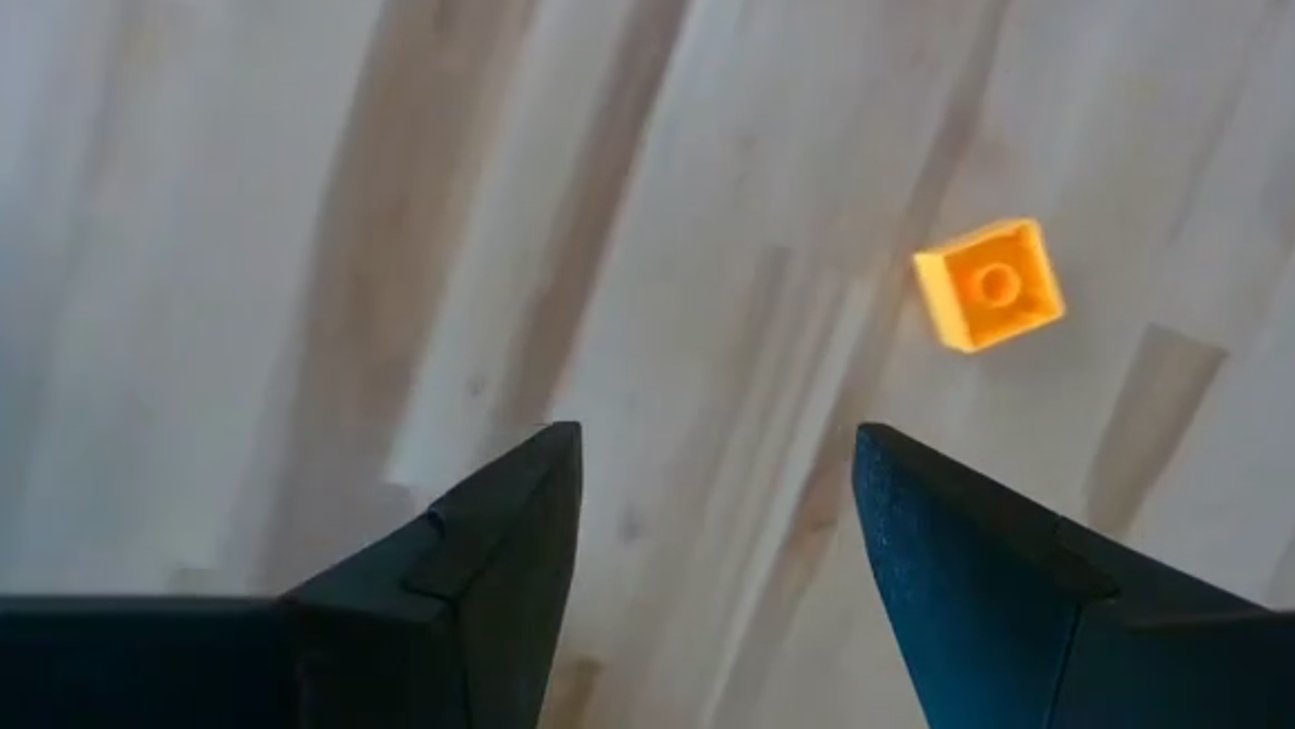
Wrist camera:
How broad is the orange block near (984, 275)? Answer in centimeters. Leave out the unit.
3.6
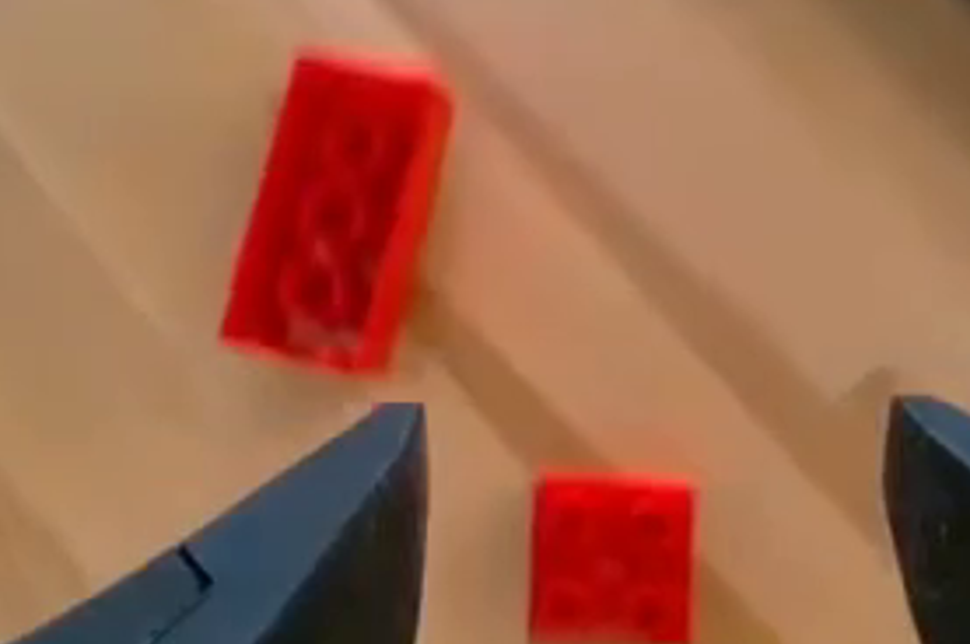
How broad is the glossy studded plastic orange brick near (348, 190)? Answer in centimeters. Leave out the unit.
3.6
